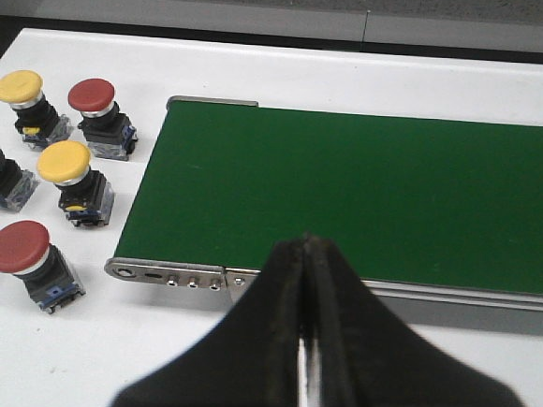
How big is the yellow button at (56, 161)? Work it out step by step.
True span ≈ 3.6 cm
Edge pixels: (38, 161), (89, 161)
Apparent span = 89 - 38 = 51 px
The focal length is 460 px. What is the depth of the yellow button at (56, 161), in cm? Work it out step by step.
Depth = focal length * true span / apparent span = 460 * 3.6 / 51 = 32.5 cm
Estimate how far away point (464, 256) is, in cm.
31.2
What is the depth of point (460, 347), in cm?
34.4
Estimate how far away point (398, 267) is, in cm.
30.7
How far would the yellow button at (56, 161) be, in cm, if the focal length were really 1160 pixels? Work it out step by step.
Depth = focal length * true span / apparent span = 1160 * 3.6 / 51 = 81.9 cm
